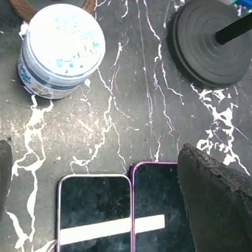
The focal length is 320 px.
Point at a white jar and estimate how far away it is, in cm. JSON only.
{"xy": [61, 57], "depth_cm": 24.8}
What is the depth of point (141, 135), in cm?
33.6
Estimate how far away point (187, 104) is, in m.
0.362
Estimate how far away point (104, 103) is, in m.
0.329
